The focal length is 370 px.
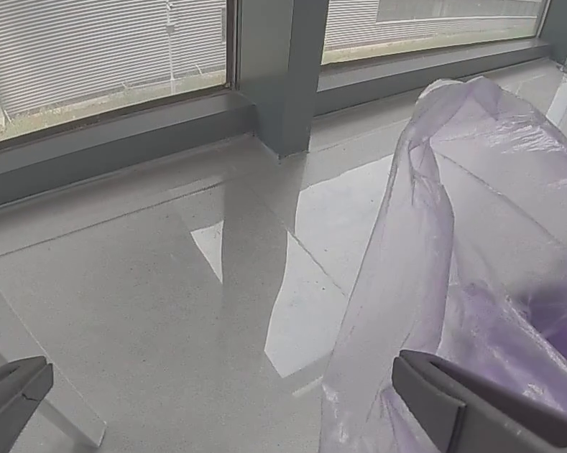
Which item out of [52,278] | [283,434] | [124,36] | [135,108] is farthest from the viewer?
[135,108]

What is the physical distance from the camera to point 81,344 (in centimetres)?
35.3

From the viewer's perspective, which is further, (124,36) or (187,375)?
(124,36)

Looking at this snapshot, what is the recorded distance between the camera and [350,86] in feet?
2.370

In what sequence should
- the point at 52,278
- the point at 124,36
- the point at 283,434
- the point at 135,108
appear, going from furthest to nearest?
the point at 135,108, the point at 124,36, the point at 52,278, the point at 283,434

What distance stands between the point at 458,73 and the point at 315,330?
83.9 centimetres

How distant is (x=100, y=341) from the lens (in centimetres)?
36.0

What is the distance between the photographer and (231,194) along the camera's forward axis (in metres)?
0.541

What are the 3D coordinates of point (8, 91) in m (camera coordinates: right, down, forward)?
(-0.396, -0.191, 0.424)

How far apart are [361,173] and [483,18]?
785mm

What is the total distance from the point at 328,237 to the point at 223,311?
0.584ft

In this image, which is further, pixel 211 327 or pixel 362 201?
pixel 362 201

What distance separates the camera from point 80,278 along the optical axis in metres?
0.404

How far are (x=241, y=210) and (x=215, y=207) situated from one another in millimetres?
38

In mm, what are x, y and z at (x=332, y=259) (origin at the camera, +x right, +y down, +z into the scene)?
(63, 43, 485)

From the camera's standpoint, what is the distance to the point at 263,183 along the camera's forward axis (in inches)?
22.21

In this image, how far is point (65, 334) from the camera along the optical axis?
35.6 cm

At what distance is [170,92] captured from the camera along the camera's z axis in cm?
58.9

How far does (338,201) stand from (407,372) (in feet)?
1.535

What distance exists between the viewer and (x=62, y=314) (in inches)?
14.57

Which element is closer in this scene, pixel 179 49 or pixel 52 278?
pixel 52 278

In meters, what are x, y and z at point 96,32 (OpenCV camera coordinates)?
(-0.267, -0.282, 0.451)

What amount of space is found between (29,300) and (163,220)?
201mm
